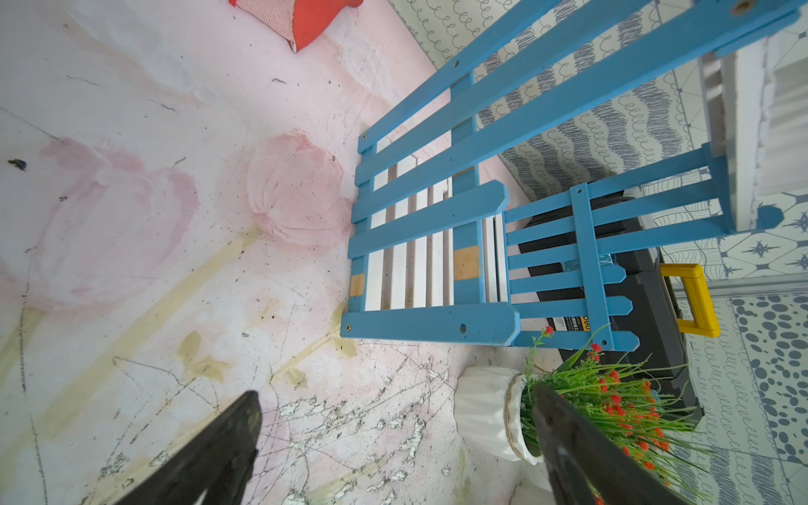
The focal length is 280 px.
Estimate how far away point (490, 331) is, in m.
0.156
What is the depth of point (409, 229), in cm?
22.5
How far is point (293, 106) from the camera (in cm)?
27.9
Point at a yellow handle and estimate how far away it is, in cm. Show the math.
Position in the image: (703, 327)
Edge pixels: (679, 263), (702, 335)
Size in the image = √((702 - 679)² + (335 - 263)²) = 76 px
Actual size ≈ 12.4 cm
Distance from the camera = focal length · actual size / size in the image = 280 · 12.4 / 76 = 45.7 cm
